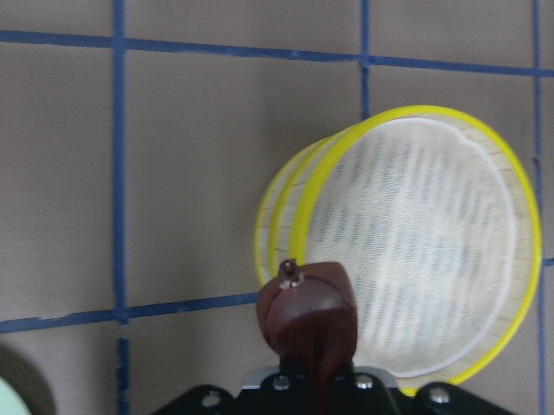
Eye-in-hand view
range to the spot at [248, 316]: 15.2in
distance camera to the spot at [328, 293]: 5.4in
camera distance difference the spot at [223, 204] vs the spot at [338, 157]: 3.8in
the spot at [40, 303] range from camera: 13.1in
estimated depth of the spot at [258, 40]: 14.9in
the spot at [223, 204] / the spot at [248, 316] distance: 4.3in
